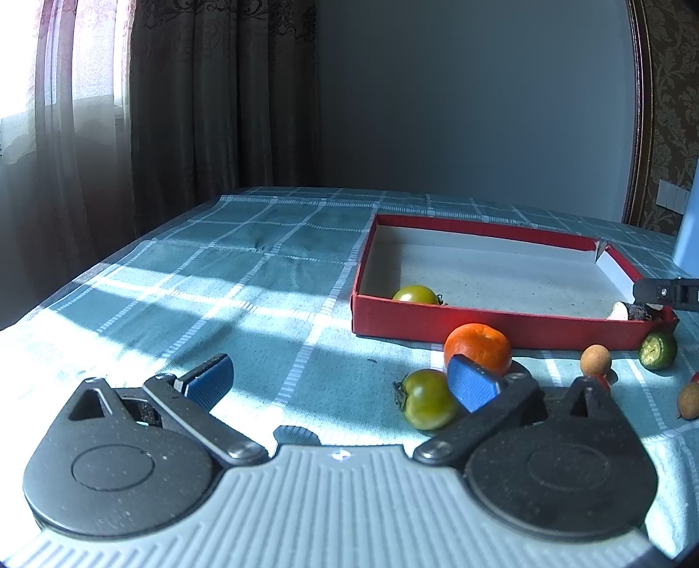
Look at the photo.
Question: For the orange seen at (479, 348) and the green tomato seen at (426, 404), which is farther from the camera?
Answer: the orange

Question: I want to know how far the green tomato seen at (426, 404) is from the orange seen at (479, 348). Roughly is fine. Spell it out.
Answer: five centimetres

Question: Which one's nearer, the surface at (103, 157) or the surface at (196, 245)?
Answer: the surface at (196, 245)

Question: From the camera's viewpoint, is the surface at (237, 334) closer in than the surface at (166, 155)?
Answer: yes

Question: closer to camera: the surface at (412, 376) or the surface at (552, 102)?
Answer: the surface at (412, 376)

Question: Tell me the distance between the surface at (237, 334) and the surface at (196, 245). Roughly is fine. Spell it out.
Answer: twenty centimetres

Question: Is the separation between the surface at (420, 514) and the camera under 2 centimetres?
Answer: no

